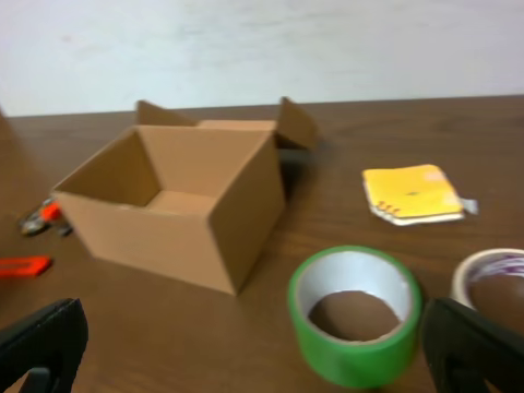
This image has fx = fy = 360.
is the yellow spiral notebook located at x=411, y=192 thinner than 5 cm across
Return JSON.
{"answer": false}
